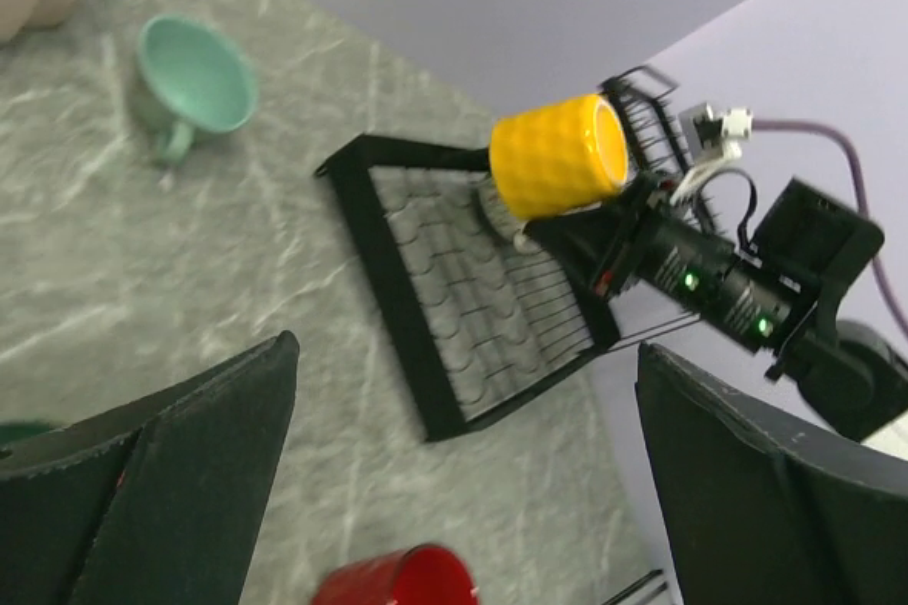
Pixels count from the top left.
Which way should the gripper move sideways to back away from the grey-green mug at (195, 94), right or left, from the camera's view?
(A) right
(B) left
A
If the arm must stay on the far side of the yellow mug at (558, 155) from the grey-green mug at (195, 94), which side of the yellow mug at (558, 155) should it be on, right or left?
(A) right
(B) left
A
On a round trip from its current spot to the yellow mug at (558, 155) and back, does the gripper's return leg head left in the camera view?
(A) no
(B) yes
B
